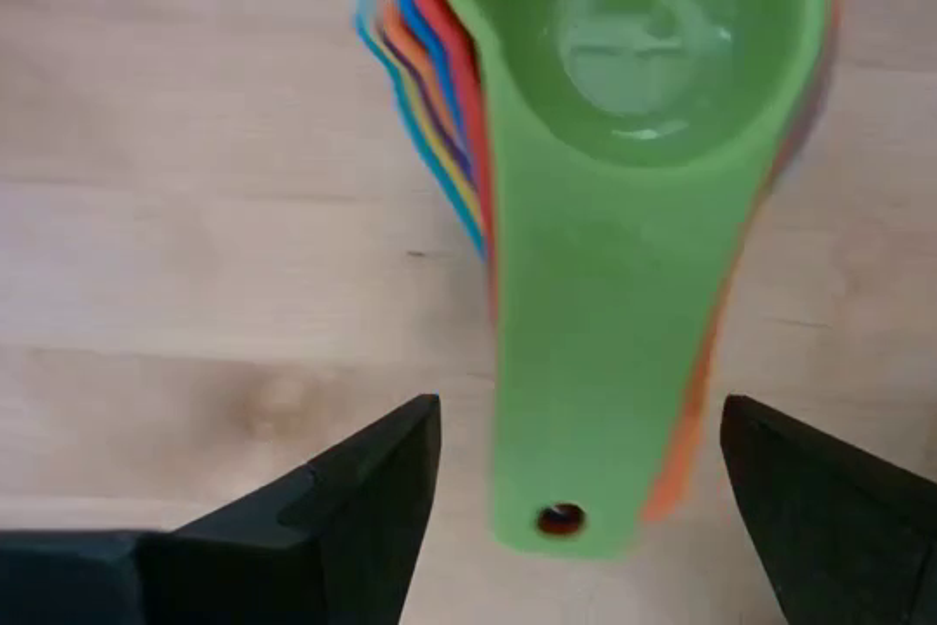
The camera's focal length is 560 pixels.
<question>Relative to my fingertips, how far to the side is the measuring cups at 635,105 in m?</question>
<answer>right by 0.008 m</answer>
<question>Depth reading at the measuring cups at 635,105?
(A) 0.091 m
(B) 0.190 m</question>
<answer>(A) 0.091 m</answer>
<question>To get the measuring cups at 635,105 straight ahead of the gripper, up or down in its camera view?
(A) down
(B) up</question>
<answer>(B) up</answer>
